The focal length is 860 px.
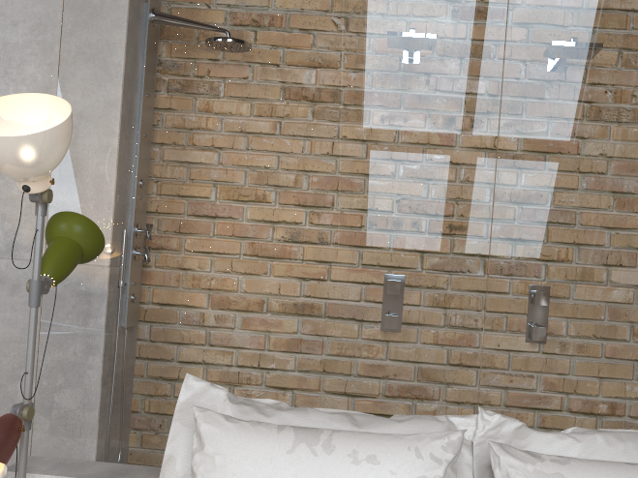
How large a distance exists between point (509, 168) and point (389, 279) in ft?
1.66

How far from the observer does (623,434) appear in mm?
2320

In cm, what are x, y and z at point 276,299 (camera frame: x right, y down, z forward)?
(-13, 19, 271)

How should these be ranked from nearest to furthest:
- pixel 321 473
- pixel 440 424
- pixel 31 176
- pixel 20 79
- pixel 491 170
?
pixel 321 473 < pixel 31 176 < pixel 440 424 < pixel 491 170 < pixel 20 79

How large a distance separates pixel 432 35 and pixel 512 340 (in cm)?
98

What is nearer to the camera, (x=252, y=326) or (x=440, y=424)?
(x=440, y=424)

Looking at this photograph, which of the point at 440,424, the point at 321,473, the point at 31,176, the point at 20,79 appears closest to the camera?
the point at 321,473

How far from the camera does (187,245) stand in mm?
2738

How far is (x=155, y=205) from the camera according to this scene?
2752 millimetres

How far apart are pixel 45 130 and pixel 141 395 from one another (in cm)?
89

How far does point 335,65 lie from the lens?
107 inches

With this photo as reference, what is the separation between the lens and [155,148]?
276cm

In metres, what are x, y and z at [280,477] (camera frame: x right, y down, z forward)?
(-0.10, 0.59, 2.11)

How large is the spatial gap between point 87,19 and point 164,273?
0.85 m

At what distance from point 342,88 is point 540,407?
1170mm

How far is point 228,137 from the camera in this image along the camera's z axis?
8.98 feet

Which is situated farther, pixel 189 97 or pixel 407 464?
pixel 189 97

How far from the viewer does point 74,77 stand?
279 cm

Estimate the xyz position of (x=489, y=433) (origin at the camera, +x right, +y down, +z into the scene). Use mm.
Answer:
(483, 554, 2406)

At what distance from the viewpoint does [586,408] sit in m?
2.60

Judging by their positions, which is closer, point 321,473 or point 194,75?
point 321,473

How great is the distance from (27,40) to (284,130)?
1360mm

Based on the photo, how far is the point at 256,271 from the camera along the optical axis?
2.72 metres
